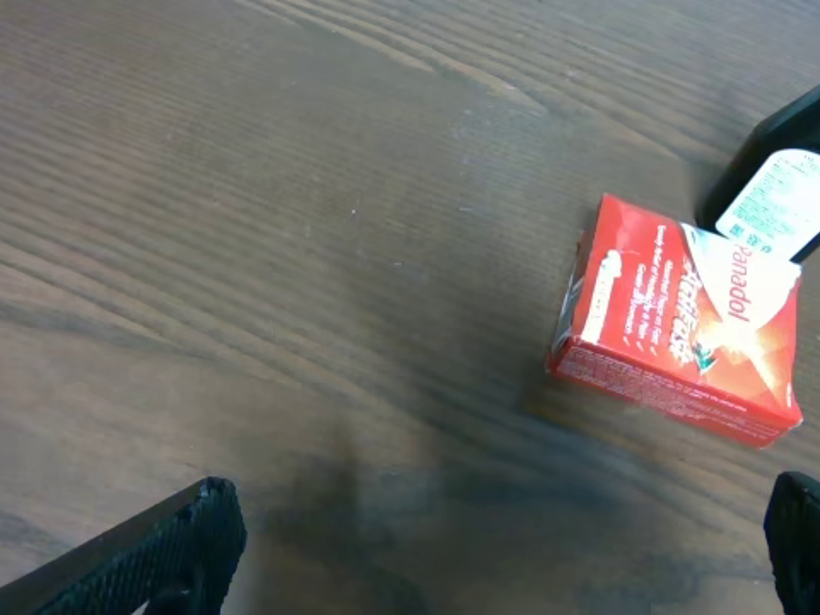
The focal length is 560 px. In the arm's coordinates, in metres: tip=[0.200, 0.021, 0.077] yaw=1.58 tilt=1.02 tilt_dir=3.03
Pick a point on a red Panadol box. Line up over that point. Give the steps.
Red Panadol box: at (675, 333)
Where the gripper would land: (429, 568)
Gap right in the image ≈ 0.078 m
Gap up in the image ≈ 0.074 m
Image right, in the arm's axes = (cos(yaw), sin(yaw)) = (cos(1.58), sin(1.58)) = (-0.009, 1.000)
Image up, in the arm's axes = (-sin(yaw), cos(yaw)) = (-1.000, -0.009)
Move = gap right × image right + gap up × image up = 0.078 × (-0.009, 1.000) + 0.074 × (-1.000, -0.009) = (-0.075, 0.077) m
Target = tip + move = (0.200, 0.021) + (-0.075, 0.077) = (0.125, 0.098) m
Distance to move = √((-0.075)² + 0.077²) = 0.107 m
Lined up already (within 0.02 m)? 0.107 ≥ 0.02, so no
